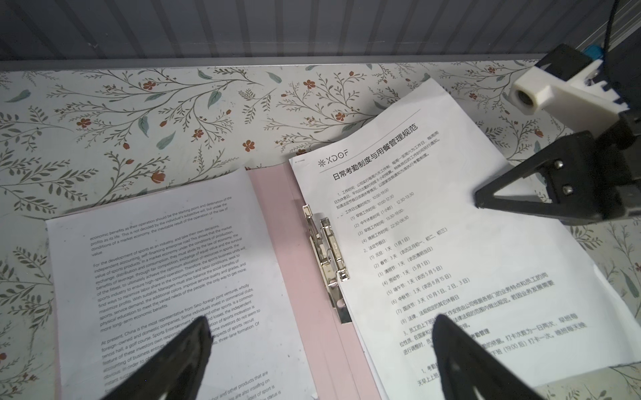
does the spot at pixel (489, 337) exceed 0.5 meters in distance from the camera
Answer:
No
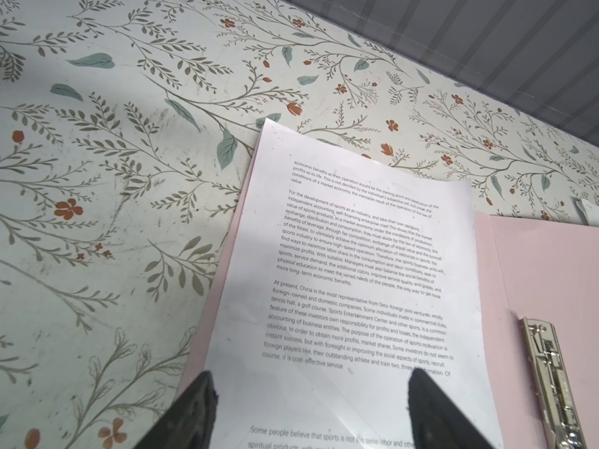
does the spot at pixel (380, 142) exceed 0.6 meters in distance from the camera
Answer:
No
